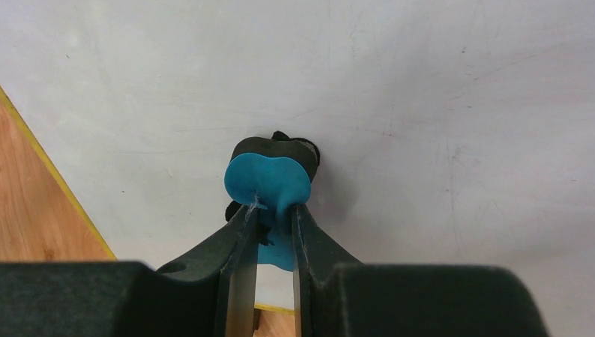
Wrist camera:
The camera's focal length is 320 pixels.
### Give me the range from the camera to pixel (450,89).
Around 10.6 centimeters.

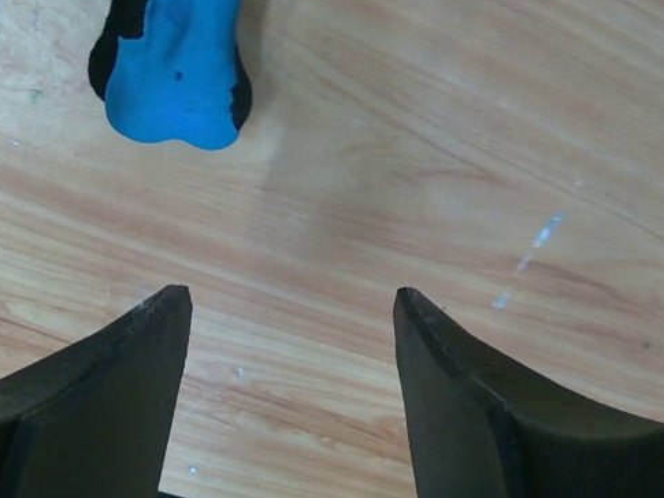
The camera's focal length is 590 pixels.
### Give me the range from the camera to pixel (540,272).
Around 21.3 centimeters.

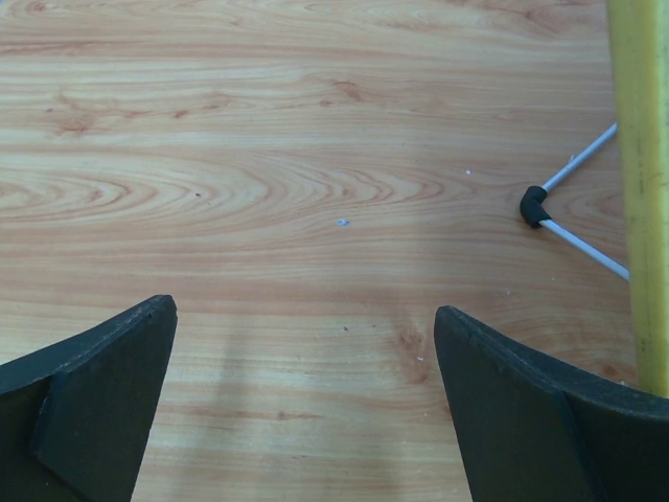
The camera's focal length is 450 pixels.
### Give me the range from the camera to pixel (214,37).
Around 33.1 centimeters.

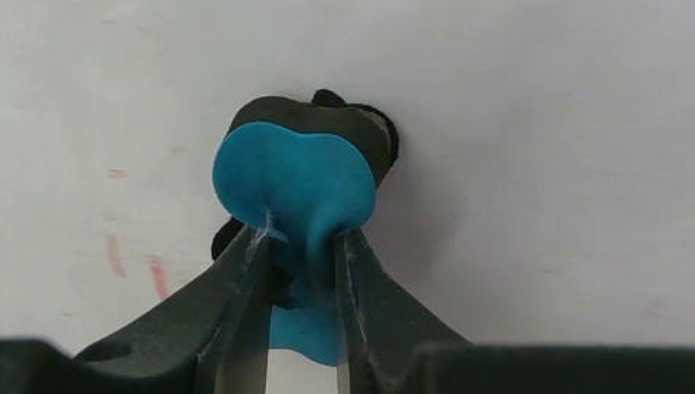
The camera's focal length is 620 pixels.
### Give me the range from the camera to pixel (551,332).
Around 15.6 centimeters.

